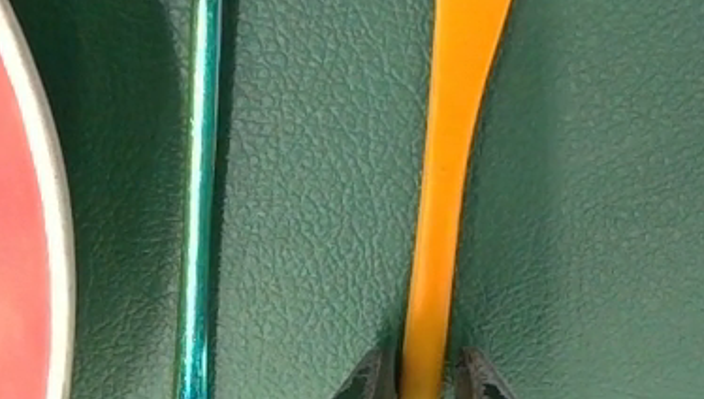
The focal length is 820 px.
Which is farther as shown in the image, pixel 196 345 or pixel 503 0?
pixel 196 345

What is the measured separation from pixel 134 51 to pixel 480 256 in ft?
0.220

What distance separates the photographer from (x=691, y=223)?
139 mm

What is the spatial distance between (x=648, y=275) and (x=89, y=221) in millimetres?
100

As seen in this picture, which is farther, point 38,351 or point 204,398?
point 204,398

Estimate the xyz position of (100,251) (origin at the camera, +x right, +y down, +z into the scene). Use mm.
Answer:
(-44, 10, 149)

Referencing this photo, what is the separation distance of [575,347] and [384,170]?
0.162ft

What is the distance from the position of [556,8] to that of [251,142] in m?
0.055

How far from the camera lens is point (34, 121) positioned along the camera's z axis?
112mm

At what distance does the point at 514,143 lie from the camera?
137 millimetres

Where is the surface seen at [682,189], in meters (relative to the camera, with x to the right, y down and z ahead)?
(0.058, -0.002, 0.137)

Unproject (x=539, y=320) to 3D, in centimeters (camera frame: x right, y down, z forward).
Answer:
(3.5, 2.3, 14.8)

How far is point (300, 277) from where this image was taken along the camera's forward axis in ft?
0.487

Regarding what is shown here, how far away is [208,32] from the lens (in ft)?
0.434

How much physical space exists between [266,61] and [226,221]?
0.095 feet

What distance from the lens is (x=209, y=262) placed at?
0.147 metres

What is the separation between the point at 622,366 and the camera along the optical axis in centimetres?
14.9

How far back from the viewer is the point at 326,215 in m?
0.144

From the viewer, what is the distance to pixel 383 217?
143 mm

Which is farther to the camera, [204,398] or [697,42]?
[204,398]

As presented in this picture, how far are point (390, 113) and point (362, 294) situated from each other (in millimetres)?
34
